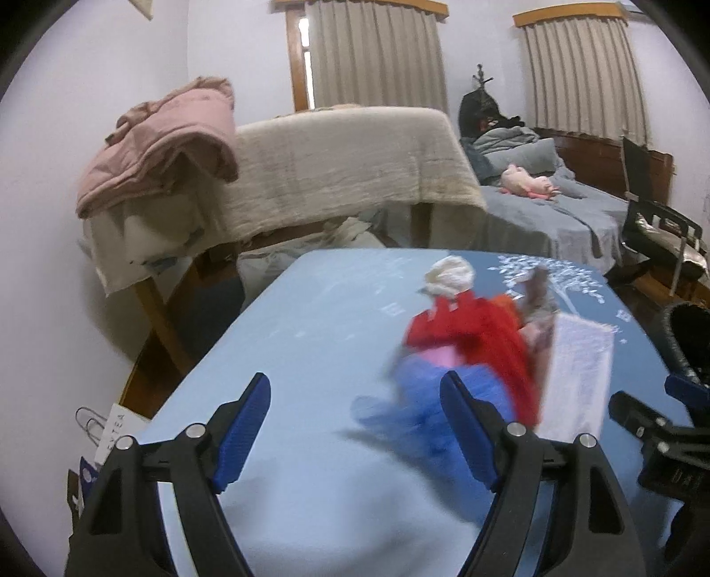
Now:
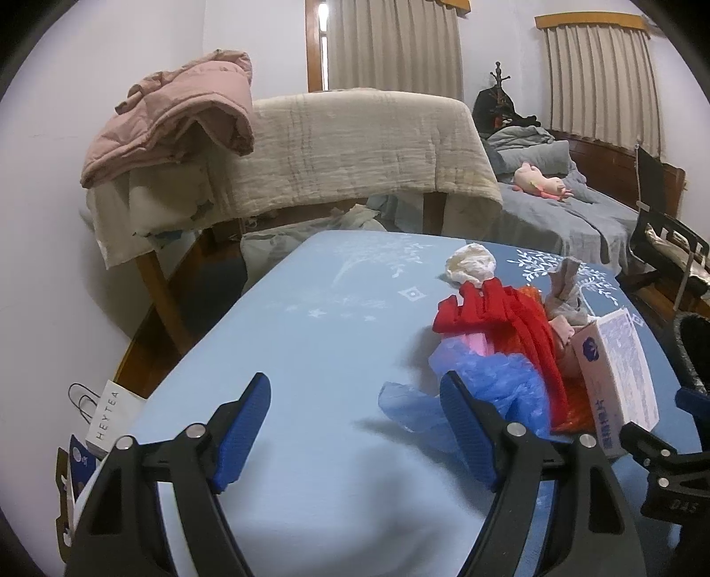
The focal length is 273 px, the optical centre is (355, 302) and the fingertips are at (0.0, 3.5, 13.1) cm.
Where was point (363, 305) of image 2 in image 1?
[347, 322]
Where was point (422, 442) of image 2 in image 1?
[396, 449]
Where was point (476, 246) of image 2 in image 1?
[452, 258]
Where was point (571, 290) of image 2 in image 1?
[544, 295]
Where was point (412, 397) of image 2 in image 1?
[387, 408]
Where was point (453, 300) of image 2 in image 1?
[425, 315]
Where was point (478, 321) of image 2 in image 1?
[447, 334]
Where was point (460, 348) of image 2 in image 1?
[427, 362]
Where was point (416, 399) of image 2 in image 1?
[390, 410]
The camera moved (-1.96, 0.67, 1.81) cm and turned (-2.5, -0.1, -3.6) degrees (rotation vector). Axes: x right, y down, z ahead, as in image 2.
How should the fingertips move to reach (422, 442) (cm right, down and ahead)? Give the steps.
Same point in image 1: (396, 449)
Lens distortion: too large to triangulate
Depth: about 16.1 cm
Right of the camera: about 4.5 cm
Down from the camera: about 9.3 cm
From the fingertips = (right, down, depth) - fingertips = (4.5, 9.3, 16.1) - (0.0, 3.5, 13.1) = (4.5, 5.8, 3.0) cm
Between the fingers? no
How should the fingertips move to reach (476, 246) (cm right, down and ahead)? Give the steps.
Same point in image 1: (452, 258)
Lens distortion: too large to triangulate
Depth: about 30.4 cm
Right of the camera: about 14.8 cm
Down from the camera: about -6.9 cm
From the fingertips = (right, down, depth) - fingertips = (14.8, -6.9, 30.4) - (0.0, 3.5, 13.1) = (14.8, -10.4, 17.3) cm
Between the fingers? no
